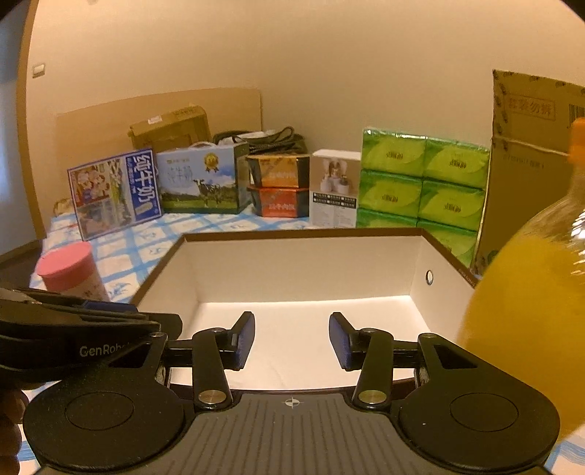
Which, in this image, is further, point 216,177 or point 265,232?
point 216,177

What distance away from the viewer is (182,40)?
3.999 feet

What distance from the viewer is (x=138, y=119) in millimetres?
1224

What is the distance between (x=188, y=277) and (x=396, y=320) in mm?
303

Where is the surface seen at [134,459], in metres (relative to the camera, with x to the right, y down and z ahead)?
(-0.031, 0.041, 0.035)

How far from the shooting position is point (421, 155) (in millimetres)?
467

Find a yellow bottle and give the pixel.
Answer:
(523,326)

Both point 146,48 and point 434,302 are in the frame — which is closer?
point 434,302

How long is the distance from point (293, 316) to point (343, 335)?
277 mm

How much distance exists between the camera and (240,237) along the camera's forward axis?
361mm

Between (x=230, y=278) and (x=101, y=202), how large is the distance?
0.569 metres

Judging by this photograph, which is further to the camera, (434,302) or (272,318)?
(272,318)

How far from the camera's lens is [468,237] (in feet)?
1.514

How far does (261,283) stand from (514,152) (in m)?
0.485

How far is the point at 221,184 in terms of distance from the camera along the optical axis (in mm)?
765

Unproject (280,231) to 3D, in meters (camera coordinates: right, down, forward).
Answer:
(-0.015, -0.027, 0.359)

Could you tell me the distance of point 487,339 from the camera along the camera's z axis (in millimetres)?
74

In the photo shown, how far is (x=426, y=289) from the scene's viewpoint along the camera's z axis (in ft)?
1.155
